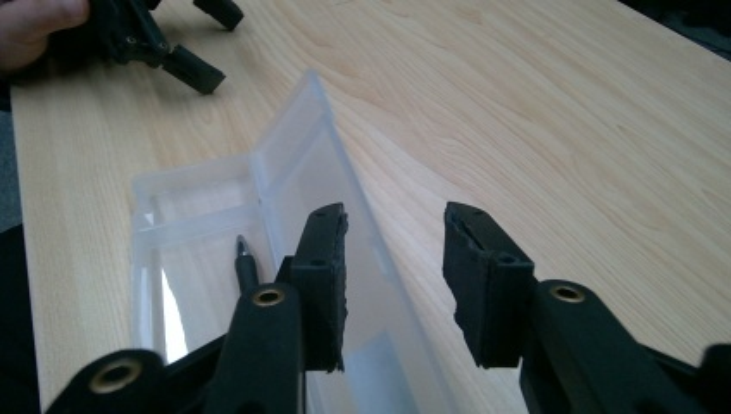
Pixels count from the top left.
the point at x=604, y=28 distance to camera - 39.4cm.
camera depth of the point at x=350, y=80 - 32.3cm.
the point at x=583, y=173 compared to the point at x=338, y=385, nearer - The point at x=338, y=385.
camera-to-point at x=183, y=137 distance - 27.5cm.
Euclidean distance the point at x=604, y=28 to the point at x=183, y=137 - 42.8cm.
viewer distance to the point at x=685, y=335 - 20.7cm.
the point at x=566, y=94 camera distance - 32.7cm.
